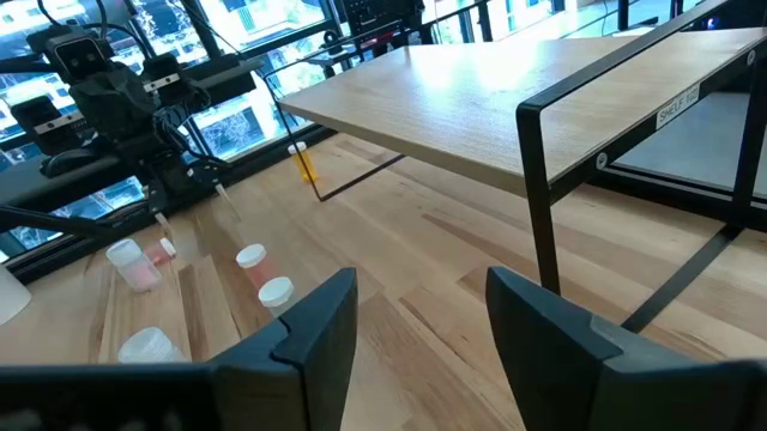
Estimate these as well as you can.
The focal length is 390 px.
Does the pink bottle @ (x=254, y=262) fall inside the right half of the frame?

no

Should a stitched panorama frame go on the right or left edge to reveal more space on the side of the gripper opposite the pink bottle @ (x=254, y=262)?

right

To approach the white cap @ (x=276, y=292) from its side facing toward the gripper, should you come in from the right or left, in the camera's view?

right

